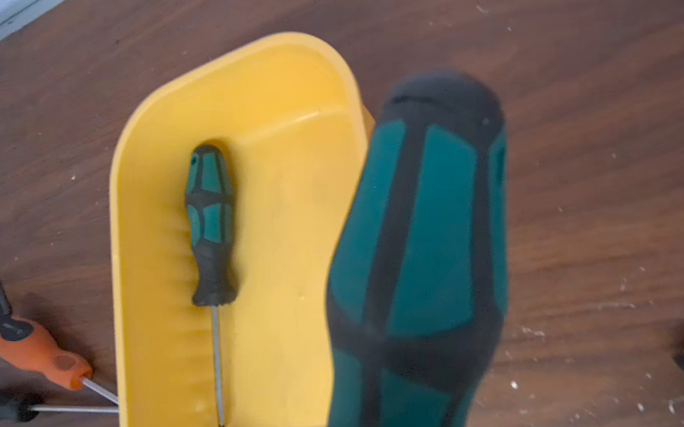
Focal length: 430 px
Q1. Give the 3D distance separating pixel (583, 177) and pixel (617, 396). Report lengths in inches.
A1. About 4.0 in.

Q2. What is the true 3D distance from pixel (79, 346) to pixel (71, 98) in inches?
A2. The distance is about 8.5 in.

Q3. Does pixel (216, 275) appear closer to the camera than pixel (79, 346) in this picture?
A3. Yes.

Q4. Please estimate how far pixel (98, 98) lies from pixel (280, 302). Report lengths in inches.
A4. It comes to 10.6 in.

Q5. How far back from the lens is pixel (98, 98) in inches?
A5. I'd say 16.1 in.

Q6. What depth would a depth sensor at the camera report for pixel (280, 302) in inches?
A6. 11.0 in from the camera.

